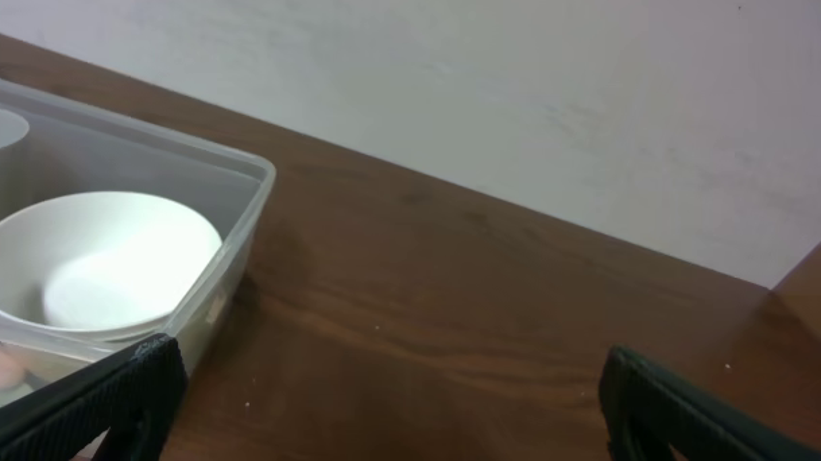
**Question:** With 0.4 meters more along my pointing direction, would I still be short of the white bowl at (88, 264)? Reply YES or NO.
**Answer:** NO

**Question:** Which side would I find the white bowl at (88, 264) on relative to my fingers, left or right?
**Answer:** Should be left.

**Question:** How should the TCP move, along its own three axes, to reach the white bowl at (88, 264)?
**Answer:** Move 0.178 meters to the left, 0.062 meters down and 0.150 meters forward.

